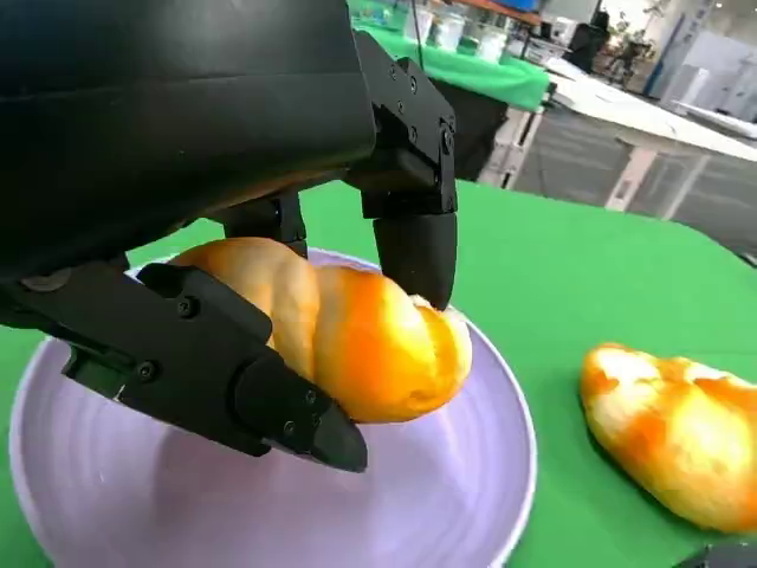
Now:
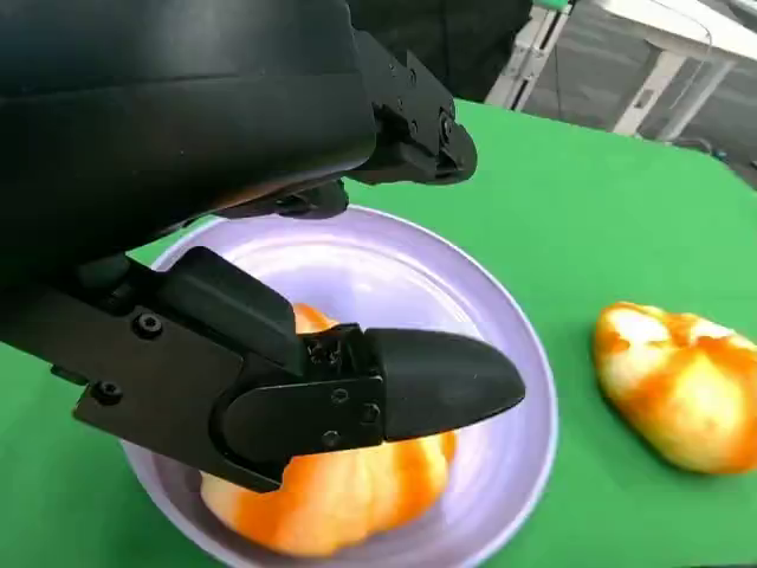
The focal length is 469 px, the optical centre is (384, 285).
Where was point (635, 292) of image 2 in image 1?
[624, 344]
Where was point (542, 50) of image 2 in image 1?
[521, 146]
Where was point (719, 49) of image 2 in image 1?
[685, 143]
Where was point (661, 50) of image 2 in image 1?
[633, 146]
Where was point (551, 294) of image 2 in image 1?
[533, 342]
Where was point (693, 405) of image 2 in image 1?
[694, 444]
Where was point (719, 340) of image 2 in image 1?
[717, 381]
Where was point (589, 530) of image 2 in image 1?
out of view
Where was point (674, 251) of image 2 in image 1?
[662, 307]
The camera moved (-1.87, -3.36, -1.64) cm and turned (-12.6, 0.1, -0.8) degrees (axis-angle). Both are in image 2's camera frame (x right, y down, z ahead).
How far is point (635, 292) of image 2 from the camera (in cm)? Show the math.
Match in image 1: (624, 344)
Lens distortion: small
With the camera's turn undone = (624, 344) rotated by (12.6, -0.1, 0.8) degrees = (622, 244)
Parallax in y = 244 - 292 = -48 px
Pixels from centre = 244 - 285 = -41 px
Depth = (focal length * move down - pixels from centre * move ahead) / parallax = (469 * (-3.36) - (-41) * (-1.64)) / (-48) = (-1575.84 - 67.24) / (-48) = -1643.08 / (-48) = 34.2 cm
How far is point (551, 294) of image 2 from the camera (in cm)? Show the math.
Match in image 1: (533, 342)
Lens distortion: small
With the camera's turn undone = (533, 342) rotated by (12.6, -0.1, 0.8) degrees = (532, 240)
Parallax in y = 240 - 294 = -54 px
Pixels from centre = 240 - 285 = -45 px
Depth = (focal length * move down - pixels from centre * move ahead) / parallax = (469 * (-3.36) - (-45) * (-1.64)) / (-54) = (-1575.84 - 73.8) / (-54) = -1649.64 / (-54) = 30.5 cm
